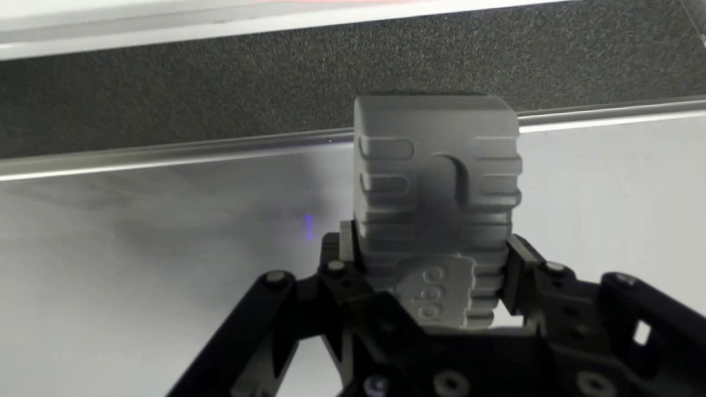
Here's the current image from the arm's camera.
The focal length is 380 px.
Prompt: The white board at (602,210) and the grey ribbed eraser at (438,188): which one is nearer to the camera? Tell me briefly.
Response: Looks like the grey ribbed eraser.

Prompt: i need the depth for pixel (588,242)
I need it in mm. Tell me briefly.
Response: I'd say 418mm.

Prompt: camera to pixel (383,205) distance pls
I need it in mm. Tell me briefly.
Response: About 136mm from the camera.

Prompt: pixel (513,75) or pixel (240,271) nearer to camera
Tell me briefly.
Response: Going with pixel (240,271).

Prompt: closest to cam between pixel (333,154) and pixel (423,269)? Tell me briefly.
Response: Pixel (423,269) is nearer.

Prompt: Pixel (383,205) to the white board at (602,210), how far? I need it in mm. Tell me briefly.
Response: About 383mm, straight-line.

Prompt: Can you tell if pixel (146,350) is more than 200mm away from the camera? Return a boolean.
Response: true

